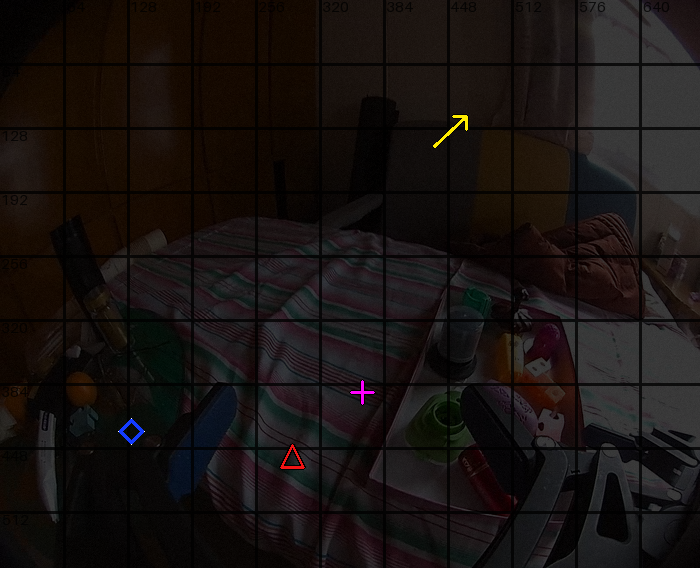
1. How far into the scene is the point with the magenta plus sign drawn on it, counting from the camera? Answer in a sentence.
The camera is separated from the point with the magenta plus sign drawn on it by 26.5 centimetres.
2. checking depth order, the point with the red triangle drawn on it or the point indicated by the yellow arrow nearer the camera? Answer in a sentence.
Of the point with the red triangle drawn on it and the point indicated by the yellow arrow, the lower depth value goes to the point with the red triangle drawn on it.
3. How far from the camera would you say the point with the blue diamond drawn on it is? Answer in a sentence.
The range from the camera to the point with the blue diamond drawn on it is 20.1 centimetres.
